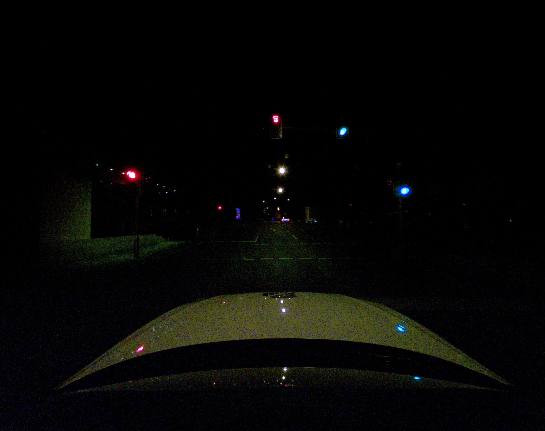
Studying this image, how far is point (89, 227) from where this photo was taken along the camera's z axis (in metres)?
7.29

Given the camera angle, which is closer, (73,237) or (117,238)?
(73,237)

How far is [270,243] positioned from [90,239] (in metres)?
7.66

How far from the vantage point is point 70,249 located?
6620mm

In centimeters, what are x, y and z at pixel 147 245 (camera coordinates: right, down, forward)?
(-650, 157, 1029)

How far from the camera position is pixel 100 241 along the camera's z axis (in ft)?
25.3

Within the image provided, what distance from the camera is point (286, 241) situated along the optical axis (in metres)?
12.3

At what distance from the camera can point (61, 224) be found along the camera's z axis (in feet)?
20.8

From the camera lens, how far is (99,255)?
7.66 meters

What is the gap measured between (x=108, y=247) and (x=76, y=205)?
1.99 m

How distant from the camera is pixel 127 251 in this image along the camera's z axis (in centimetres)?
871

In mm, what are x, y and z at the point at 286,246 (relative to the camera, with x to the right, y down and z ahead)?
(528, 1620, 10501)

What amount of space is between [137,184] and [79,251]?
9.42ft

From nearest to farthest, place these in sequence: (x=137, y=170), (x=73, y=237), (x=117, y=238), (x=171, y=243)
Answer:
(x=73, y=237)
(x=137, y=170)
(x=117, y=238)
(x=171, y=243)

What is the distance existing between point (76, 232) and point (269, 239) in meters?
9.42

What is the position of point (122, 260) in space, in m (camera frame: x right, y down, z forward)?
(-5.42, 1.59, 7.21)

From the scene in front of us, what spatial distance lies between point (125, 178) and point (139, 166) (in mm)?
907

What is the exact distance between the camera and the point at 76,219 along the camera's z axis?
22.4 feet

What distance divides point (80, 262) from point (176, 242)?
497cm

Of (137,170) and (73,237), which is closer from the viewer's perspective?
(73,237)

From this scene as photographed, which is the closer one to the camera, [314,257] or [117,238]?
[314,257]

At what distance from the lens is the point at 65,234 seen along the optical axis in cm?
645

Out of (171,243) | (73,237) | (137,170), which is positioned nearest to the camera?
(73,237)
